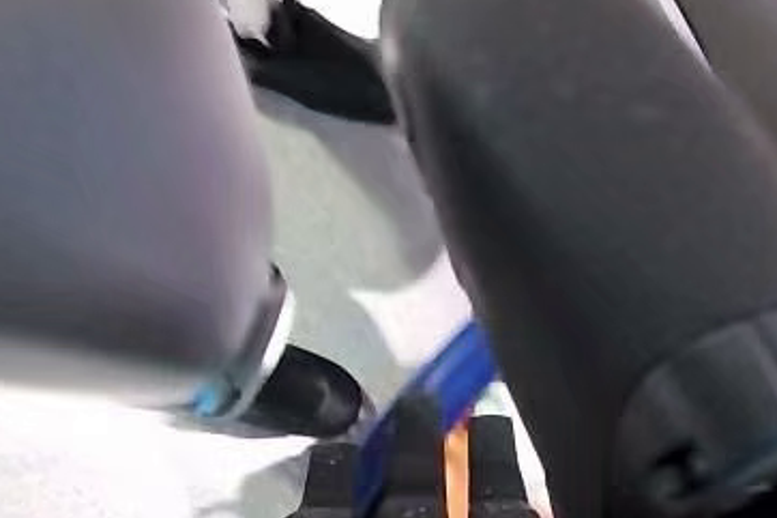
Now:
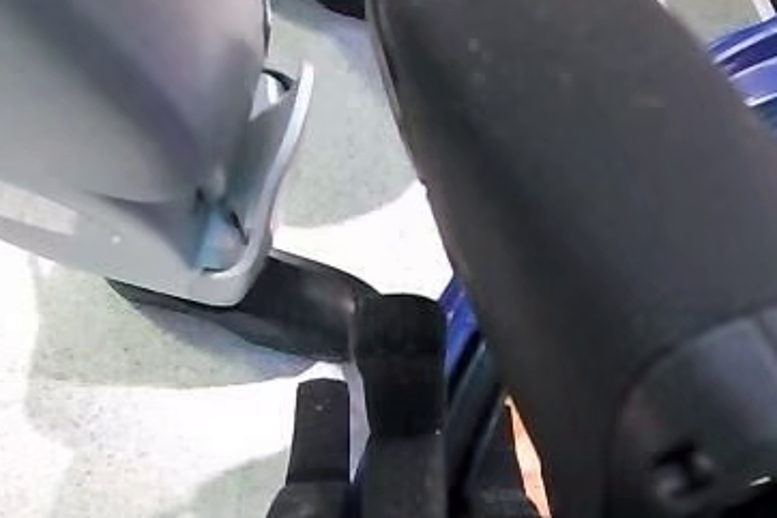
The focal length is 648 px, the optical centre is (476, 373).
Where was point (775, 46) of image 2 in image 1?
hidden
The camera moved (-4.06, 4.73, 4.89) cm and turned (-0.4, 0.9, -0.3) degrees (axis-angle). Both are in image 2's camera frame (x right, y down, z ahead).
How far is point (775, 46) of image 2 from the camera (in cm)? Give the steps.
Match in image 1: hidden, so can't triangulate
Depth by eye: about 19.7 cm
